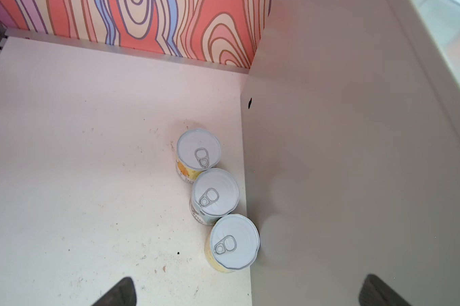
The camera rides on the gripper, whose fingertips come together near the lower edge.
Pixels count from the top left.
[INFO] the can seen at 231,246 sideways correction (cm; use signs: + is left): +1.8
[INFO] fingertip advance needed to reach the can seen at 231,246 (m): 0.181
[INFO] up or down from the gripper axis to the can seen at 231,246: down
